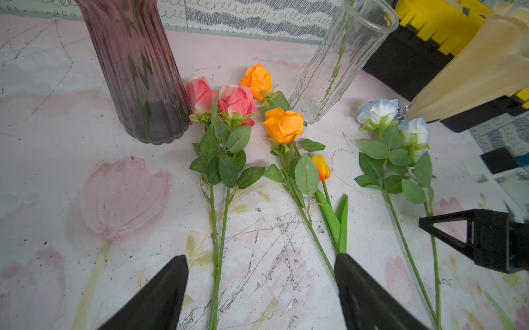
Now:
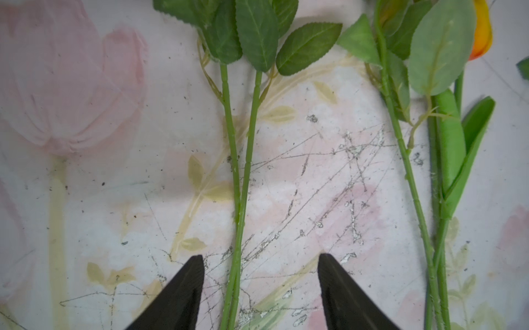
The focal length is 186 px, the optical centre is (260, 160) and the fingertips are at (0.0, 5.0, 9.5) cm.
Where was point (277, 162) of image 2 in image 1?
[240, 236]
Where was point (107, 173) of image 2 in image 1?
[135, 249]
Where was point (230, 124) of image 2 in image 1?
[213, 214]
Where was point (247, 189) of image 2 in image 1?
[222, 255]
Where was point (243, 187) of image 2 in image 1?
[219, 253]
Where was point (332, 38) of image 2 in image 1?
[261, 173]
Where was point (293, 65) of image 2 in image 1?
[245, 184]
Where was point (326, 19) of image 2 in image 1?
[258, 164]
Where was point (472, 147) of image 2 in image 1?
[342, 219]
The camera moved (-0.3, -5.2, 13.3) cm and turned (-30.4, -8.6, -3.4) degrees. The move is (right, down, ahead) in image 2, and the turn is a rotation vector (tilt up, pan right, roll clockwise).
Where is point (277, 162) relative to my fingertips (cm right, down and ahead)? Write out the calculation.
Same point in image 1: (240, 236)
Lens distortion: small, but non-square pixels can throw off triangulation
Depth by eye ≈ 16.1 cm
Right of the camera = (x − centre x) × depth / focal length = (277 − 260) × 16.1 / 186 = 1.5 cm
Down from the camera = (y − centre y) × depth / focal length = (162 − 160) × 16.1 / 186 = 0.2 cm
Offset = (right, down, depth) − fingertips = (1.5, 0.2, 16.1) − (0.0, 5.0, 9.5) = (1.5, -4.8, 6.6) cm
Between the fingers? no
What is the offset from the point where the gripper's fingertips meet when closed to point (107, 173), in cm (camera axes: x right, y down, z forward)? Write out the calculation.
Same point in image 1: (135, 249)
Lens distortion: small
Without the rotation = (135, 249) rotated by (30.4, 8.6, 3.4) degrees = (179, 136)
Disparity in x = 179 − 107 = 72 px
Pixels from centre = 179 − 260 = -81 px
Depth = (focal length × move right − pixels from centre × move ahead) / disparity = (186 × (-0.3) − (-81) × 13.3) / 72 = (-55.8 − (-1077.3)) / 72 = 1021.5 / 72 = 14.2 cm
Right of the camera = (x − centre x) × depth / focal length = (107 − 260) × 14.2 / 186 = -11.7 cm
Down from the camera = (y − centre y) × depth / focal length = (173 − 160) × 14.2 / 186 = 1.0 cm
Offset = (right, down, depth) − fingertips = (-11.7, 1.0, 14.2) − (0.0, 5.0, 9.5) = (-11.7, -4.0, 4.7) cm
Between the fingers? no
